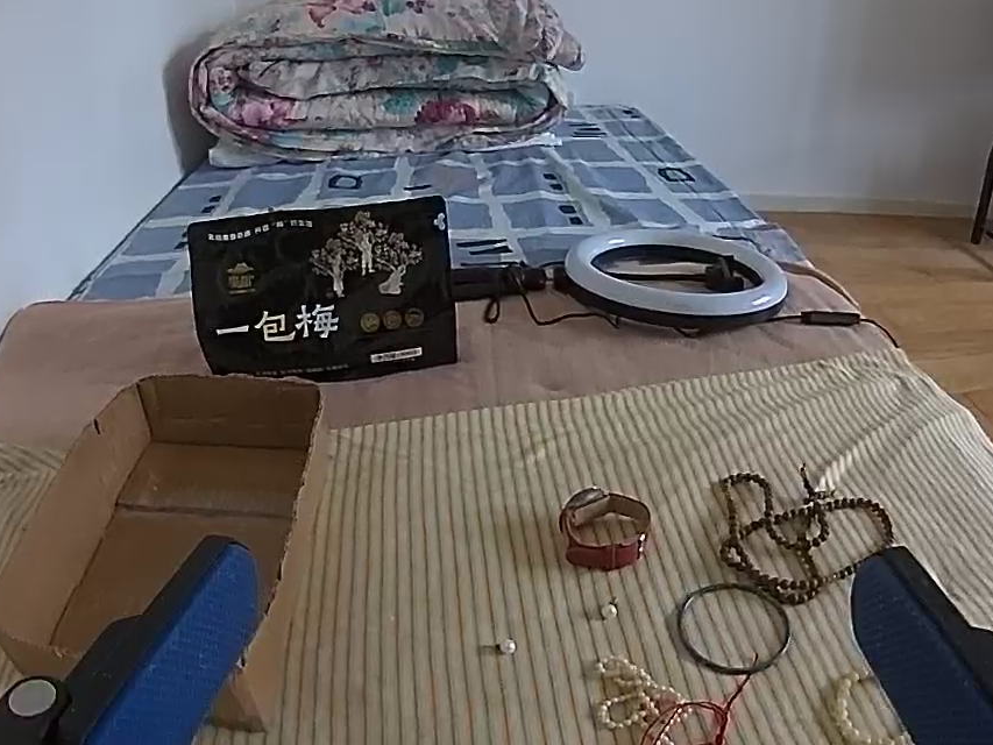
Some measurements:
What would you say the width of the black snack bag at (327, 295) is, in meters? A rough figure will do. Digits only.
0.15
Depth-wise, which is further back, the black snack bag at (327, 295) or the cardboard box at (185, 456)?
black snack bag
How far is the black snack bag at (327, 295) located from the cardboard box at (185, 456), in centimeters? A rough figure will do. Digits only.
19
